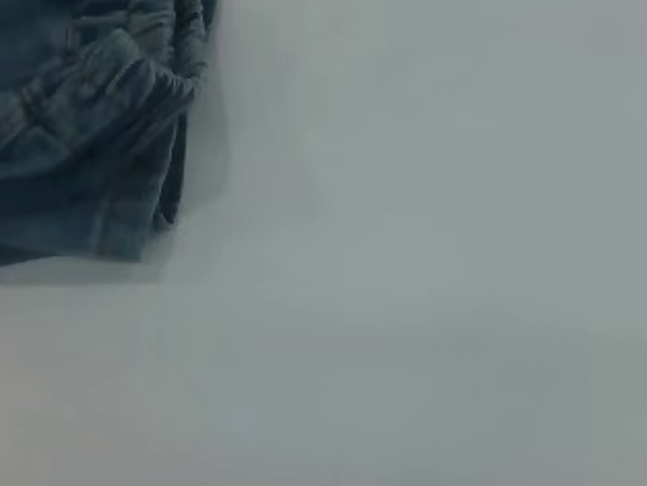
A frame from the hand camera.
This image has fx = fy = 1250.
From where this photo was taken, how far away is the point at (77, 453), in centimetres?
45.1 cm or so.
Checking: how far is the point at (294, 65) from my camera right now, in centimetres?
About 56.3 cm.
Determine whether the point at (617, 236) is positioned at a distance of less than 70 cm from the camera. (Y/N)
Y
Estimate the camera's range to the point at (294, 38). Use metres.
The depth is 0.571 m.
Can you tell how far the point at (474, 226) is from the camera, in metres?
The depth is 0.509 m.
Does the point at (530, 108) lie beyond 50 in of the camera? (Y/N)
N
